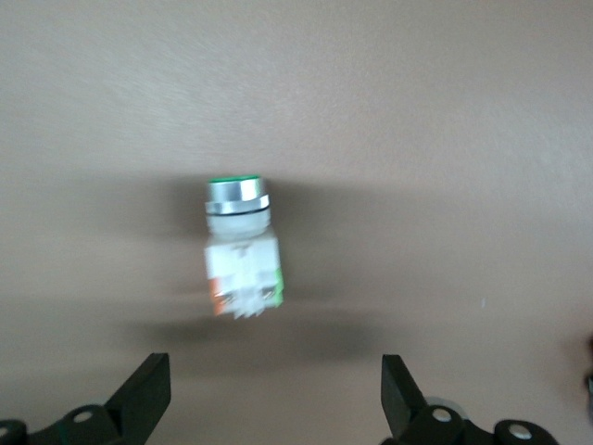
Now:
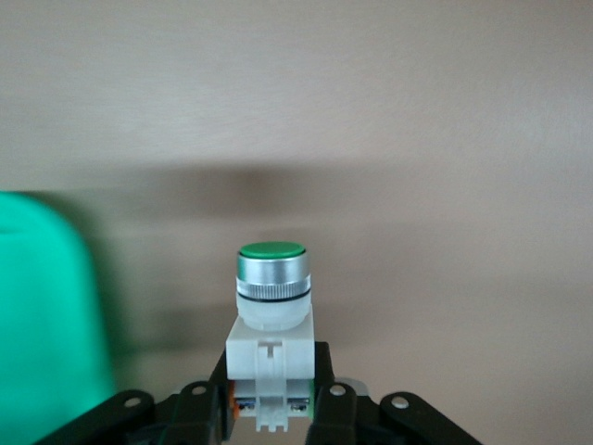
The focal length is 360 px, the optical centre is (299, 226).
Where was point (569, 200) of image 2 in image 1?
[442, 161]
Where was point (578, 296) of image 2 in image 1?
[449, 277]
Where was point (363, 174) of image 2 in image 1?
[187, 87]
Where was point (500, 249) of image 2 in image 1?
[356, 207]
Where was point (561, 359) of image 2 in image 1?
[425, 349]
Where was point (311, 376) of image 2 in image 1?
on the gripper
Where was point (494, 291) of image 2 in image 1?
[347, 256]
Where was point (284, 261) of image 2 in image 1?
moved
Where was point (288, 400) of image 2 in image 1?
moved
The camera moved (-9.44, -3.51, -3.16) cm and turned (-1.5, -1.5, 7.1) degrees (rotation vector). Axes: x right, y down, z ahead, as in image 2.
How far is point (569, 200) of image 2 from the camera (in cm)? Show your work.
In image 1: (442, 161)
Lens distortion: small
Without the rotation = (442, 161) rotated by (1.5, 1.5, -7.1) degrees = (444, 132)
Parallax in x = 444 - 569 = -125 px
Pixels from centre = 444 - 299 = 145 px
Depth = (focal length * move right - pixels from centre * move ahead) / parallax = (360 * (-9.44) - 145 * (-3.16)) / (-125) = (-3398.4 - (-458.2)) / (-125) = -2940.2 / (-125) = 23.5 cm
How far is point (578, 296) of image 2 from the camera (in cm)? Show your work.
In image 1: (449, 277)
Lens distortion: small
Without the rotation = (449, 277) rotated by (1.5, 1.5, -7.1) degrees = (464, 248)
Parallax in x = 464 - 578 = -114 px
Pixels from centre = 464 - 299 = 165 px
Depth = (focal length * move right - pixels from centre * move ahead) / parallax = (360 * (-9.44) - 165 * (-3.16)) / (-114) = (-3398.4 - (-521.4)) / (-114) = -2877 / (-114) = 25.2 cm
